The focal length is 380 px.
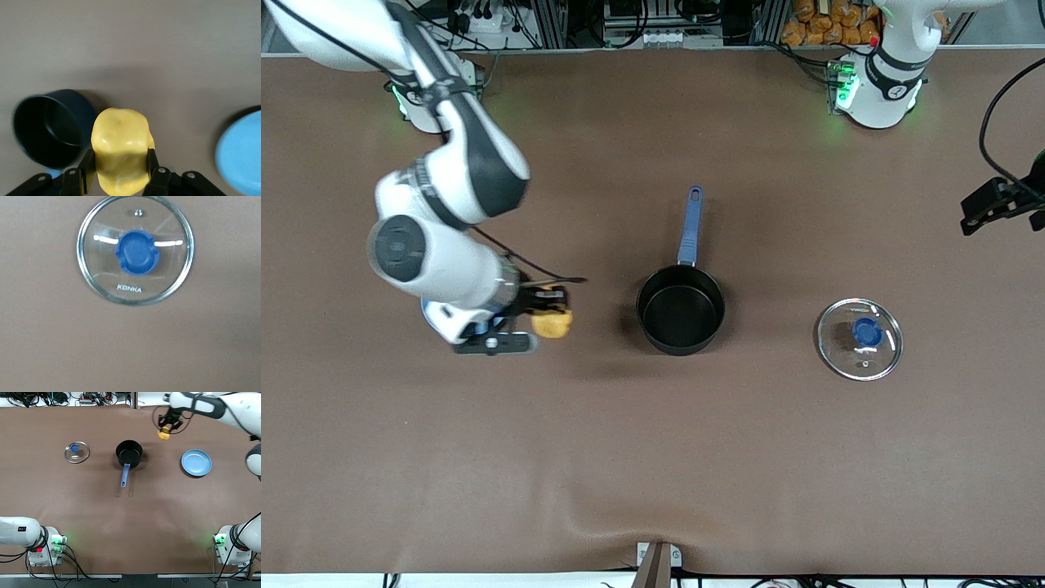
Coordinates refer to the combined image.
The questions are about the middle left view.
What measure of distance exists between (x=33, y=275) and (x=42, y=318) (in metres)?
0.069

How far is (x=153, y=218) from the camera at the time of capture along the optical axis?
0.564 metres

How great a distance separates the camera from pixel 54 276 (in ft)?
1.891

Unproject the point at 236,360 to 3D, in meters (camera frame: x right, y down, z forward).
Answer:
(0.168, 0.106, 0.614)

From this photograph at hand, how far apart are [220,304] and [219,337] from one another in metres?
0.052

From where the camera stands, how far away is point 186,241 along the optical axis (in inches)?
22.50

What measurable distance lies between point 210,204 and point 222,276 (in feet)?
0.362

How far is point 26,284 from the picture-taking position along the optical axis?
0.577 metres

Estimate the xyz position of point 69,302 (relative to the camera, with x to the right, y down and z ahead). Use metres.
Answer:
(-0.094, 0.012, 0.585)

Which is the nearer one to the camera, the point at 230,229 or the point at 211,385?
the point at 230,229

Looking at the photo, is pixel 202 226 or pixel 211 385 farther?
pixel 211 385

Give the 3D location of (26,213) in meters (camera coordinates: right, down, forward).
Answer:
(-0.155, -0.120, 0.556)

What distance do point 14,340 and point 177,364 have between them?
0.851 ft

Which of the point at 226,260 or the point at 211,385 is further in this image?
the point at 211,385

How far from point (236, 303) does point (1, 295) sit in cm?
36.2

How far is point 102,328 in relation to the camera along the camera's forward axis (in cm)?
59.5

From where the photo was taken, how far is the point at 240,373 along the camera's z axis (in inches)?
24.34

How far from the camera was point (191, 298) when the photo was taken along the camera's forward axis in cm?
59.2

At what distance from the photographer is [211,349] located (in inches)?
23.97

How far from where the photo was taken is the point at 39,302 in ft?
1.913

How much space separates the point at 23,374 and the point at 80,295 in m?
0.157
